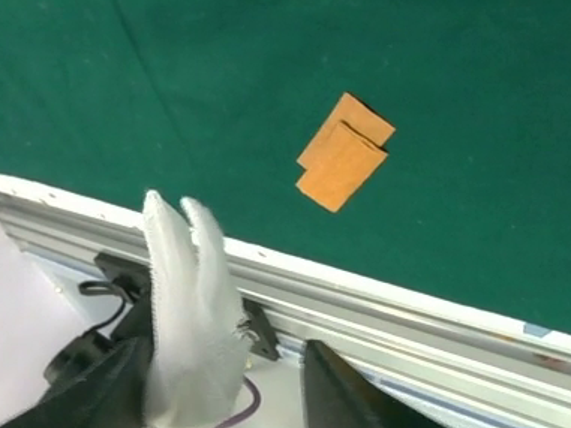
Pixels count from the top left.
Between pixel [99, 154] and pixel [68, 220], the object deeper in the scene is pixel [68, 220].
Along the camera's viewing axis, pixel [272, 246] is 362 millimeters out.
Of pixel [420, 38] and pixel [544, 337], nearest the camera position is pixel [420, 38].
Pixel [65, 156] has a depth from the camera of 437 millimeters.
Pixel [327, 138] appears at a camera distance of 270 millimeters.
